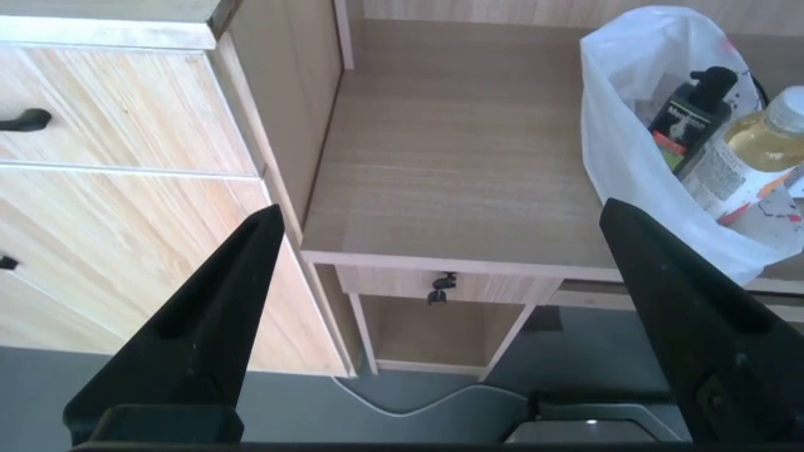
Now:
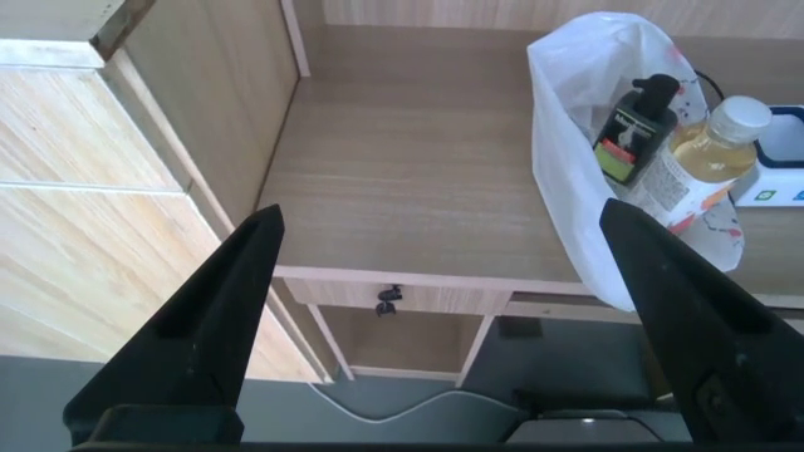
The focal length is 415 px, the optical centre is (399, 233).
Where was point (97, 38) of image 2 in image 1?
[212, 19]
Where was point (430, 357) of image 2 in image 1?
[455, 351]
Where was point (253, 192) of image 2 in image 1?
[308, 181]
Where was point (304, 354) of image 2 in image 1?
[336, 347]
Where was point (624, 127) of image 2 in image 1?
[677, 119]
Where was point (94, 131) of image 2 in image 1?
[185, 114]
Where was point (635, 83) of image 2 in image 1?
[692, 75]
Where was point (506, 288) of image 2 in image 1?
[558, 275]
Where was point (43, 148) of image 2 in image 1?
[129, 132]
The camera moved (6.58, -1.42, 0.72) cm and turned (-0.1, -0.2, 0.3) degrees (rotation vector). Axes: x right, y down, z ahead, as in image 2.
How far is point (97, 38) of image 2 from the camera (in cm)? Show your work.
Match in image 1: (212, 19)
Lens distortion: small
Corrected for the turn = (212, 19) rotated by (0.1, 0.2, -0.3) degrees = (212, 19)
Shift in x = 212 - 97 = 115 px
Pixels from centre = 212 - 399 = -187 px
Depth = (focal length · move right - pixels from centre · move ahead) / shift = (415 · 6.58 - (-187) · 0.72) / 115 = (2730.7 - (-134.64)) / 115 = 2865.34 / 115 = 24.9 cm
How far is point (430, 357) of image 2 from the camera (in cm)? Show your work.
Match in image 1: (455, 351)
Lens distortion: small
Corrected for the turn = (455, 351) rotated by (0.1, 0.2, -0.3) degrees = (457, 350)
Shift in x = 457 - 430 = 27 px
Pixels from centre = 457 - 399 = 58 px
Depth = (focal length · move right - pixels from centre · move ahead) / shift = (415 · 6.58 - 58 · 0.72) / 27 = (2730.7 - 41.76) / 27 = 2688.94 / 27 = 99.6 cm
